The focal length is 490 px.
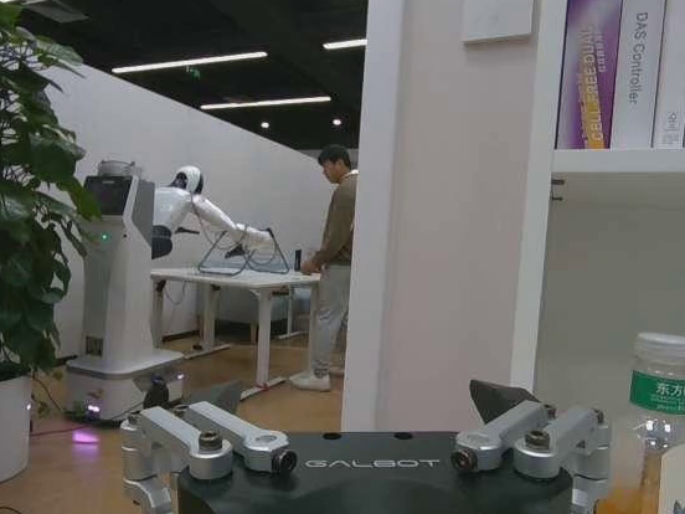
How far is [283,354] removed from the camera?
4063mm

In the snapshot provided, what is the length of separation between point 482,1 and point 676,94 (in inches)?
12.81

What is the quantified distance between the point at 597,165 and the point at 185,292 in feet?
13.746

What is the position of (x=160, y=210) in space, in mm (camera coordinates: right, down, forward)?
(-1023, -260, 2719)

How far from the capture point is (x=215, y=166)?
15.471ft

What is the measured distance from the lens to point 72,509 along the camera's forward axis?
1662 mm

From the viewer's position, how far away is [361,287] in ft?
2.315

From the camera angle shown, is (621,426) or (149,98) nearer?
(621,426)

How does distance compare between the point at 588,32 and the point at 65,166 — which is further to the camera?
the point at 65,166

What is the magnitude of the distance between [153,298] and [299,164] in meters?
3.064

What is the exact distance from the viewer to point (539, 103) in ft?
1.285

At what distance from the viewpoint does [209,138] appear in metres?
4.659

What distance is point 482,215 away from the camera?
647 millimetres

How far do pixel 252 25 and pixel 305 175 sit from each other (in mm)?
1780

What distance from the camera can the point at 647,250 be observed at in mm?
567

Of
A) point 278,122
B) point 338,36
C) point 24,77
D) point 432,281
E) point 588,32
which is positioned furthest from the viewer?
point 278,122

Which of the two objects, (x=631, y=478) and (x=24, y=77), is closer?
(x=631, y=478)

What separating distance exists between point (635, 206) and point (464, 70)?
0.894 ft

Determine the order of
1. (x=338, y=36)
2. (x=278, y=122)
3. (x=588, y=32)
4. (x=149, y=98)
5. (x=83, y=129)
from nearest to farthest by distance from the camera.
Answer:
(x=588, y=32) → (x=83, y=129) → (x=149, y=98) → (x=338, y=36) → (x=278, y=122)

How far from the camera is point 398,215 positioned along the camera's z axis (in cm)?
69.1

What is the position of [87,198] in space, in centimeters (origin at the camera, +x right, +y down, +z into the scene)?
(-110.5, -25.5, 208.6)

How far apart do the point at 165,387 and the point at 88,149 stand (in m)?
2.008

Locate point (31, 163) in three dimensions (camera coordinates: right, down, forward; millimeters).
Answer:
(-1112, -335, 1720)
